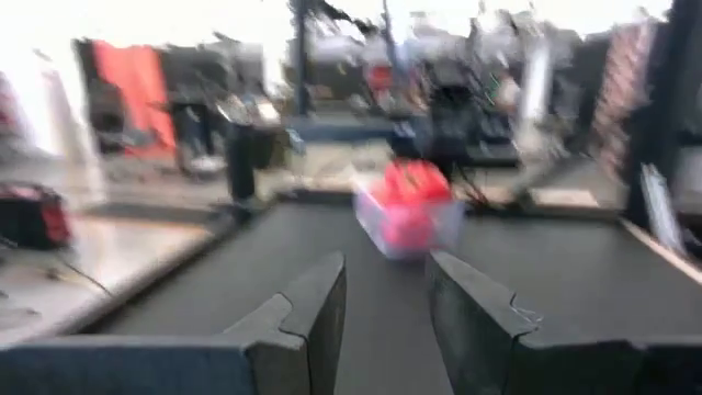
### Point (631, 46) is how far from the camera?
3.830 meters or so.

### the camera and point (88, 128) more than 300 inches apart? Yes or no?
no

